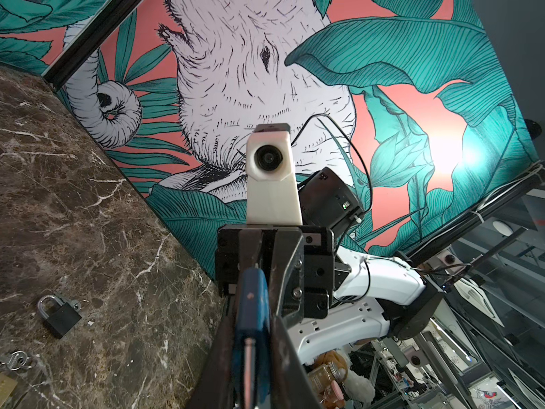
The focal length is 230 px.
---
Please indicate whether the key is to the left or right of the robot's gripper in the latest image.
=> left
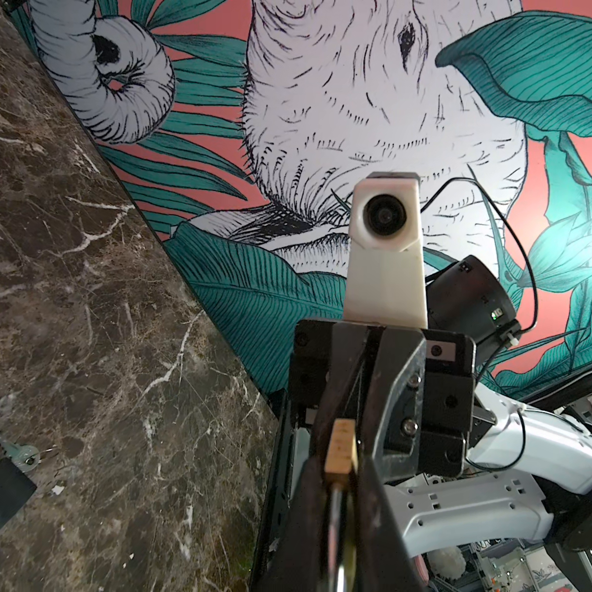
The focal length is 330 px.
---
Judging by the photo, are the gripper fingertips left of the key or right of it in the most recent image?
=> right
